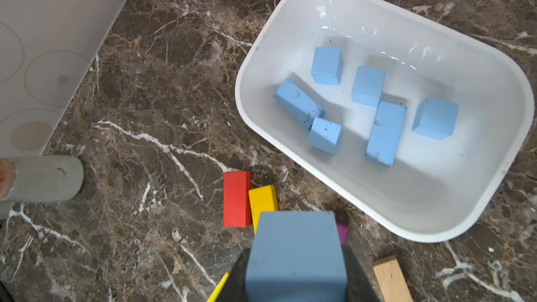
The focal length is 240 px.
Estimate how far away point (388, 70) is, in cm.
27.9
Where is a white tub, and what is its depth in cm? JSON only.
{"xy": [380, 218], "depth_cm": 19.6}
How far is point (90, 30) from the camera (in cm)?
45.0
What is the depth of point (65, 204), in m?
0.371
